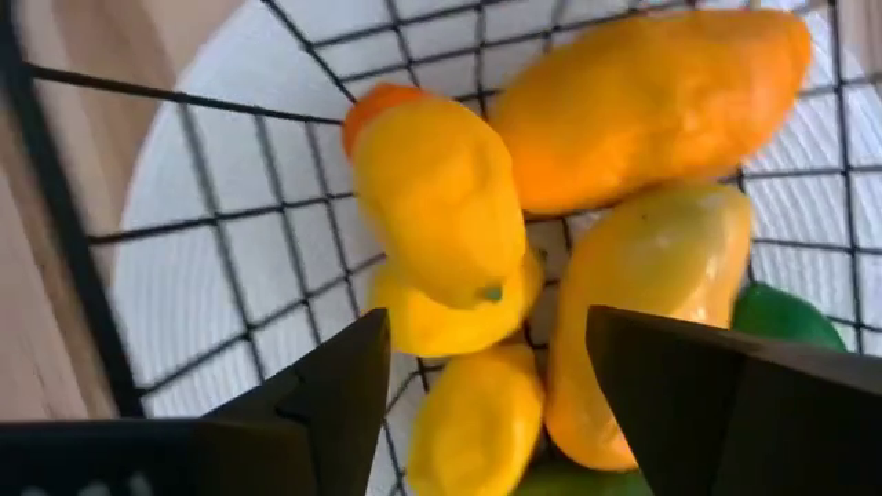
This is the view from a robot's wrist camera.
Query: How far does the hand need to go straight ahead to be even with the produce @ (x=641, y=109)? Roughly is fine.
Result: 5 cm
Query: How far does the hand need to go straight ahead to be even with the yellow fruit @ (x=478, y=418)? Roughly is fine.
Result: 4 cm
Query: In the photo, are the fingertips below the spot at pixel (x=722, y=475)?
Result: no
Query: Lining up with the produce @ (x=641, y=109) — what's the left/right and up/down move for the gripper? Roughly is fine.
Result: right 5 cm / up 5 cm
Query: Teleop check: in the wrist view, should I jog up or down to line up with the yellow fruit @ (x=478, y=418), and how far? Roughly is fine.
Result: down 6 cm
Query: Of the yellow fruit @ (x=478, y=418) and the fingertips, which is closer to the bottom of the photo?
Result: the yellow fruit @ (x=478, y=418)
